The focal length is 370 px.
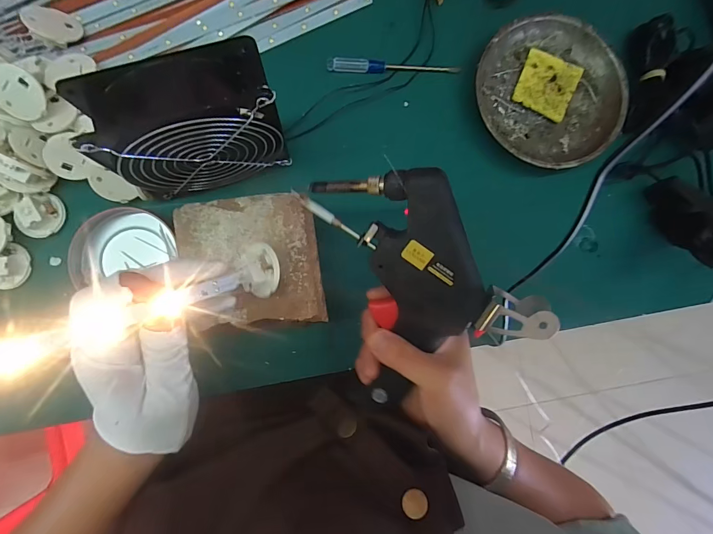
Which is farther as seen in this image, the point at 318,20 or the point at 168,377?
the point at 318,20

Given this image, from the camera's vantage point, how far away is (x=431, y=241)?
241 mm

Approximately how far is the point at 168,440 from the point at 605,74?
0.48 m

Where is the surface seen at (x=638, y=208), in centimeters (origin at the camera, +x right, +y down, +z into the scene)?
(27.3, -5.7, 35.6)

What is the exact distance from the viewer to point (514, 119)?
360mm

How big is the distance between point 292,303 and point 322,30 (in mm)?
261

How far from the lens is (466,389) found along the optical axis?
261mm

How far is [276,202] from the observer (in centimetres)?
28.8

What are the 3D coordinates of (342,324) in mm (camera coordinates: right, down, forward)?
(-13, 53, 339)

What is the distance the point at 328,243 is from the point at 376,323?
3.83 inches

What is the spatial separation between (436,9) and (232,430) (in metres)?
0.42

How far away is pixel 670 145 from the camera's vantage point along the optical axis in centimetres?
35.4

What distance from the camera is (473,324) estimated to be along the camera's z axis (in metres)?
0.25

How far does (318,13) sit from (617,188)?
330 mm

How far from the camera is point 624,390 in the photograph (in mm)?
489

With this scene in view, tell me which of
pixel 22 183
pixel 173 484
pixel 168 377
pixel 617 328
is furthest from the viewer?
pixel 617 328

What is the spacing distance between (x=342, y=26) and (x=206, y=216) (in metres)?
0.23

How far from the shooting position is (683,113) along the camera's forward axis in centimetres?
34.5

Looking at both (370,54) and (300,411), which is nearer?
(300,411)

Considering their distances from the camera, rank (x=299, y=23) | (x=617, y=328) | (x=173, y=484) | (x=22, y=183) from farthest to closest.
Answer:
(x=617, y=328) > (x=299, y=23) > (x=22, y=183) > (x=173, y=484)

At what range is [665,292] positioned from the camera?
1.204 feet

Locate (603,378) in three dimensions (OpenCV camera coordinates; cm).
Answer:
(34.5, 15.5, 51.2)
